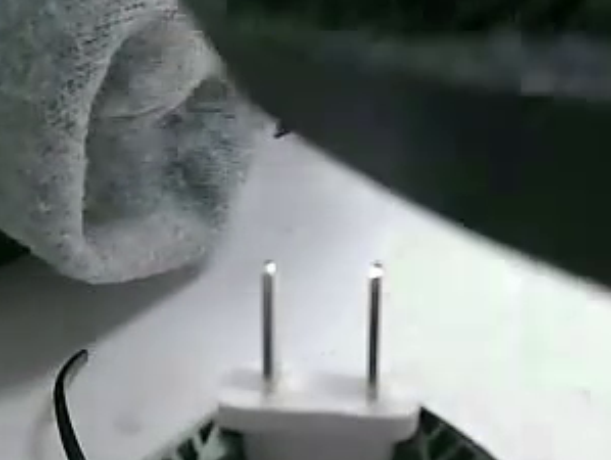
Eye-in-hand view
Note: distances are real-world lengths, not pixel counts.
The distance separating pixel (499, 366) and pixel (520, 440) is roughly 3.5 cm.
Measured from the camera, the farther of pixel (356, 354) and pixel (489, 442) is pixel (356, 354).
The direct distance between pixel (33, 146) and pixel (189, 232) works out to 6.8 cm.
